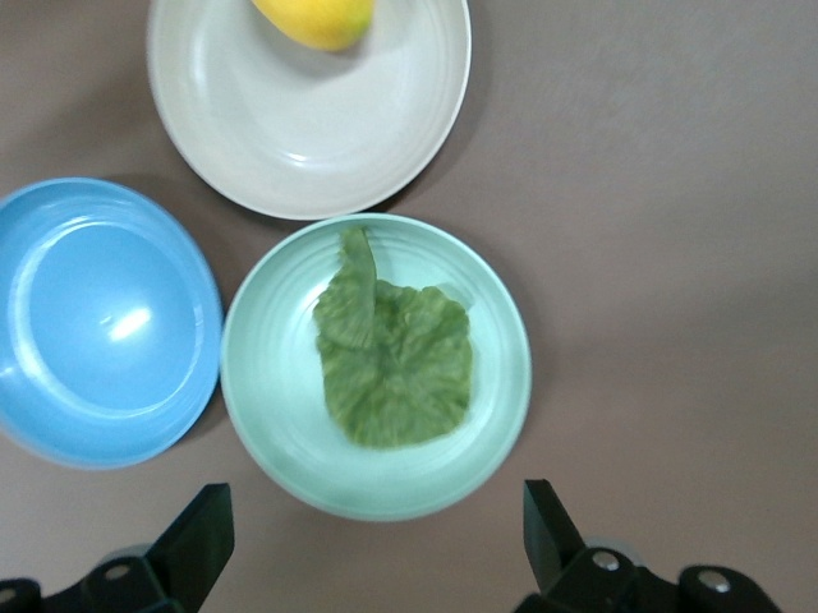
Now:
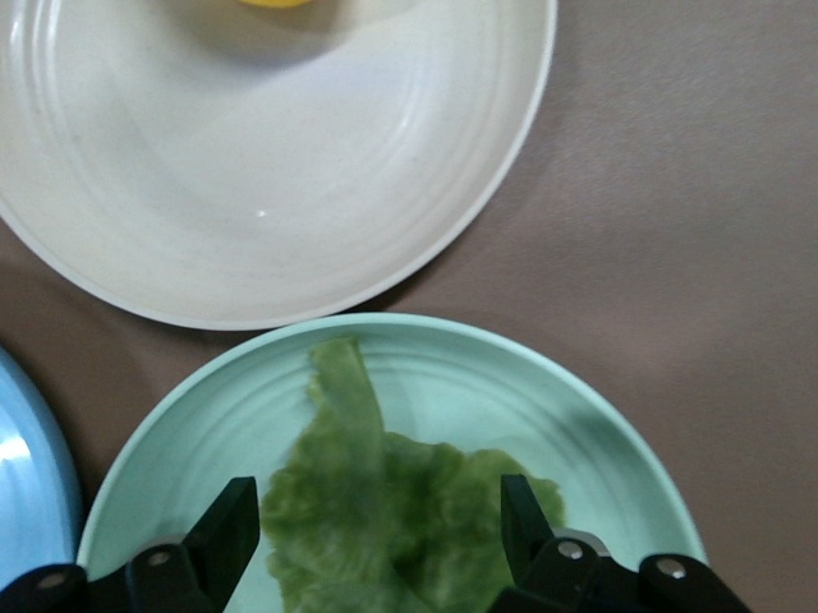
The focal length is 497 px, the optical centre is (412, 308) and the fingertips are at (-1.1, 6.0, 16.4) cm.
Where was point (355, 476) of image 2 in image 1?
[361, 300]
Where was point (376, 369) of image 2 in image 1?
[374, 245]
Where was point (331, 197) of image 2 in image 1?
[353, 152]
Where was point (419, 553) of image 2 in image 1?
[392, 341]
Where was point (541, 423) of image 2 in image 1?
[459, 277]
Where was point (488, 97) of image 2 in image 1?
[437, 102]
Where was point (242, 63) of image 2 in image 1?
[307, 74]
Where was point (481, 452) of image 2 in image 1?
[425, 289]
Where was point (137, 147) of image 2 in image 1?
[247, 120]
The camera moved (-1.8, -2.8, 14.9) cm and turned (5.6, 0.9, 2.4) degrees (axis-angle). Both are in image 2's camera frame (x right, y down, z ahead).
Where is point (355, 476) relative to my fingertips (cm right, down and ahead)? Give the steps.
Match in image 1: (361, 300)
Lens distortion: small
With the camera's turn undone = (361, 300) rotated by (-5.6, -0.9, -2.4) degrees = (354, 351)
Disparity in y = 351 − 476 = -125 px
Pixels from centre = 351 − 308 = 43 px
Depth = (focal length × move down − pixels from centre × move ahead) ÷ disparity = (497 × (-2.8) − 43 × 14.9) ÷ (-125) = (-1391.6 − 640.7) ÷ (-125) = -2032.3 ÷ (-125) = 16.3 cm
Right of the camera = (x − centre x) × depth ÷ focal length = (355 − 412) × 16.3 ÷ 497 = -1.9 cm
Down from the camera = (y − centre y) × depth ÷ focal length = (476 − 308) × 16.3 ÷ 497 = 5.5 cm
From the fingertips = (right, down, depth) − fingertips = (-1.9, 5.5, 16.3) − (-1.1, 6.0, 16.4) = (-0.8, -0.5, -0.1) cm
Between the fingers? yes
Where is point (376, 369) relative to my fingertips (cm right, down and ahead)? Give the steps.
Match in image 1: (374, 245)
Lens distortion: small
With the camera's turn undone = (374, 245) rotated by (-5.6, -0.9, -2.4) degrees = (365, 296)
Disparity in y = 296 − 369 = -73 px
Pixels from centre = 296 − 308 = -12 px
Depth = (focal length × move down − pixels from centre × move ahead) ÷ disparity = (497 × (-2.8) − (-12) × 14.9) ÷ (-73) = (-1391.6 − (-178.8)) ÷ (-73) = -1212.8 ÷ (-73) = 16.6 cm
Right of the camera = (x − centre x) × depth ÷ focal length = (376 − 412) × 16.6 ÷ 497 = -1.2 cm
Down from the camera = (y − centre y) × depth ÷ focal length = (369 − 308) × 16.6 ÷ 497 = 2.0 cm
From the fingertips = (right, down, depth) − fingertips = (-1.2, 2.0, 16.6) − (-1.1, 6.0, 16.4) = (-0.1, -4.0, 0.2) cm
Between the fingers? no
